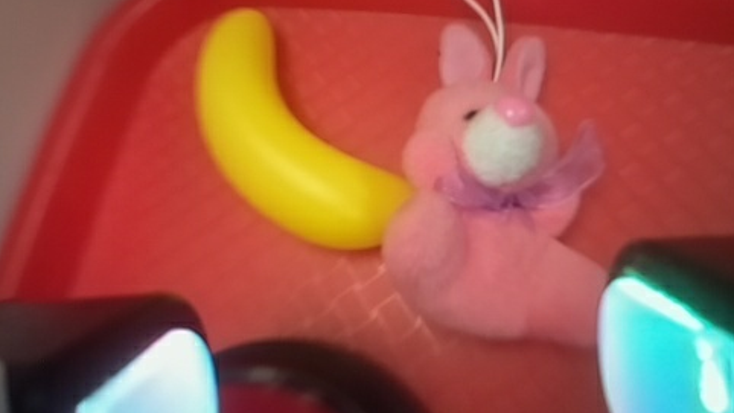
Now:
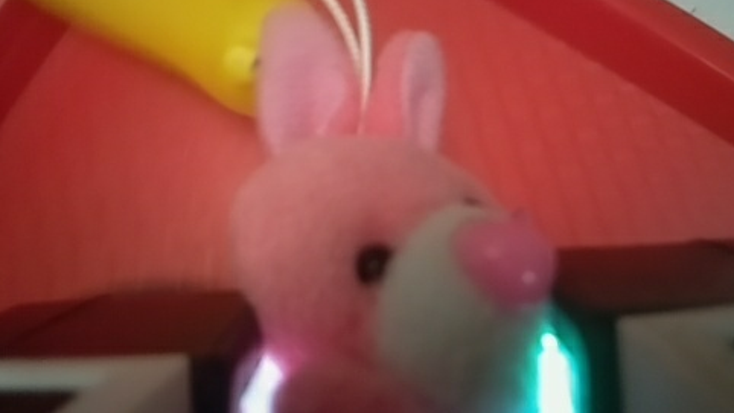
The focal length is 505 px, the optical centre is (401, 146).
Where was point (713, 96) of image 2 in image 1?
[641, 8]
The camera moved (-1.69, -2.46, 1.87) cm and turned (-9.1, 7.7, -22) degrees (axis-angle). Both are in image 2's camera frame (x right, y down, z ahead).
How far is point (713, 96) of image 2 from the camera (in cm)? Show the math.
In image 1: (641, 8)
Lens distortion: too large to triangulate
Depth ~ 13.0 cm
